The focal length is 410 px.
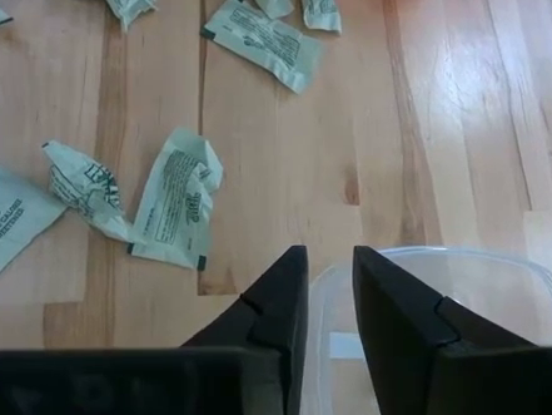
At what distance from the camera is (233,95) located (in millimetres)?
205

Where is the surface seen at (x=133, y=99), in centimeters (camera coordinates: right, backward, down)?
(-6.4, -18.6, -4.8)

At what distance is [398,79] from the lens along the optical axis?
0.824 feet

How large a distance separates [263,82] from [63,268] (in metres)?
0.128

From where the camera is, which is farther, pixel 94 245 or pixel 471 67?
pixel 471 67

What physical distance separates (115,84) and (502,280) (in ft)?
0.801

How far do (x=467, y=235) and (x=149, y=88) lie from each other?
0.198m

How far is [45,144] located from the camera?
15.6cm

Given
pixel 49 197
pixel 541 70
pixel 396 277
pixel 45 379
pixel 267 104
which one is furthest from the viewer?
pixel 541 70

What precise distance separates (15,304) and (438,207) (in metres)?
0.214

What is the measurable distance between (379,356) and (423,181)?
0.582 feet

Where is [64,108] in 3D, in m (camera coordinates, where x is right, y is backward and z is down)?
(-0.088, -0.174, -0.041)

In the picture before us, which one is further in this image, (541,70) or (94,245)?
(541,70)

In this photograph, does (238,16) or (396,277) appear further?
(238,16)

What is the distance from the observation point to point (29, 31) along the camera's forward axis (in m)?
0.175

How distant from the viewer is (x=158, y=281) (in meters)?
0.173

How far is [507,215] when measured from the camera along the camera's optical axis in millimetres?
262

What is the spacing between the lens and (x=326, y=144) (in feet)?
0.721

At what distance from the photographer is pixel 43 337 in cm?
15.4

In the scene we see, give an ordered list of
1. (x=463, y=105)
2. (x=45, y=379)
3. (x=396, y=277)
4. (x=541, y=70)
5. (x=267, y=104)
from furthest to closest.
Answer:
1. (x=541, y=70)
2. (x=463, y=105)
3. (x=267, y=104)
4. (x=396, y=277)
5. (x=45, y=379)

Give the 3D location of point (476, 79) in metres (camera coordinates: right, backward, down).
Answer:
(0.143, -0.280, -0.091)

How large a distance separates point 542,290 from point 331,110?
18.5cm

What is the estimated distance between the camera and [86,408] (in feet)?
0.125
